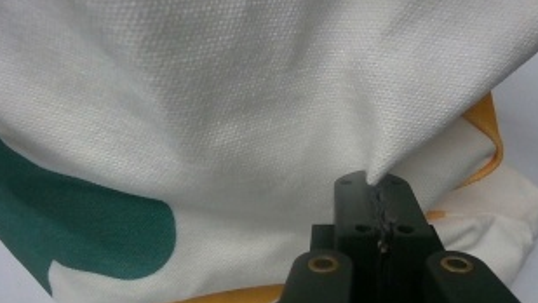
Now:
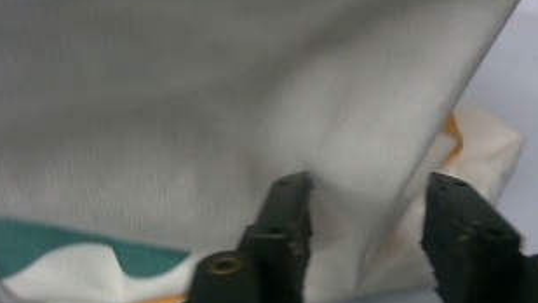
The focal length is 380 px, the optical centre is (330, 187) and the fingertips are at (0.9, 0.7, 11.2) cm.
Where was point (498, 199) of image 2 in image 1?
[522, 267]
